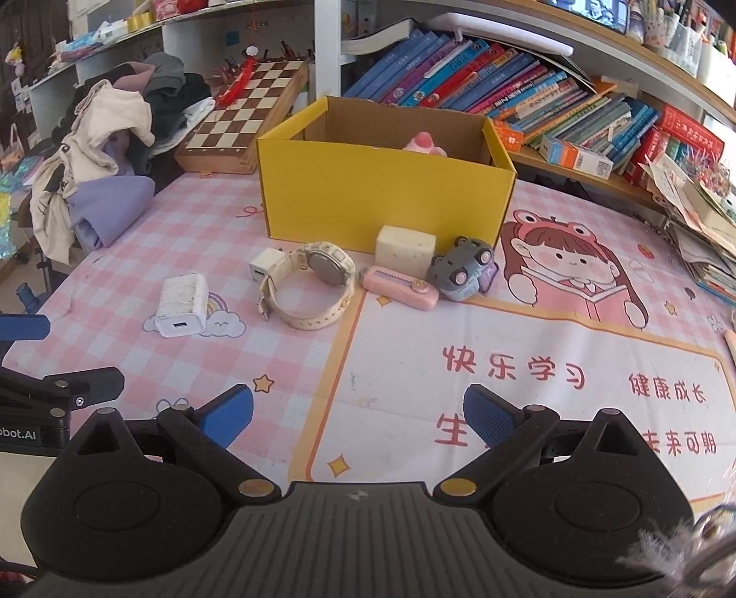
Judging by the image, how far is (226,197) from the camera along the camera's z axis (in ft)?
1.459

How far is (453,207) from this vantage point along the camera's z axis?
0.970 ft

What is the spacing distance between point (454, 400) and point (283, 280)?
0.192 meters

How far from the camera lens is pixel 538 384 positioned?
25.0 cm

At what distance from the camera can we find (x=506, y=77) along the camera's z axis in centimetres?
48.3

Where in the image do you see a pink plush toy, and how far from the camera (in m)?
(423, 142), 0.387 m

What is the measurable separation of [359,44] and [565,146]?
1.335 feet

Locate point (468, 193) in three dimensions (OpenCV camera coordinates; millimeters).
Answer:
(100, -100, 282)

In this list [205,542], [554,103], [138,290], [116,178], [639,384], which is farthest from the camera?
[554,103]

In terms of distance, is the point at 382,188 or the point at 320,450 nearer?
the point at 320,450

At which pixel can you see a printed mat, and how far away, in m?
(529, 368), 0.261 m

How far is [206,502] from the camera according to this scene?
48 millimetres

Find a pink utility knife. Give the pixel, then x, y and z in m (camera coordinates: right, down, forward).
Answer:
(399, 288), at (0.039, -0.016, 0.302)

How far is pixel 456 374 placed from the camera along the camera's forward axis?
0.847ft

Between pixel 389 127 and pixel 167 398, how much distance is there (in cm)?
43.6

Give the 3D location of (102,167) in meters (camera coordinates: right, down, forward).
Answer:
(-0.393, -0.215, 0.394)

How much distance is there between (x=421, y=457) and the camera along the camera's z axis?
0.693 ft

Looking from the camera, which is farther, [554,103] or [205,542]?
[554,103]

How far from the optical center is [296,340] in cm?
27.8
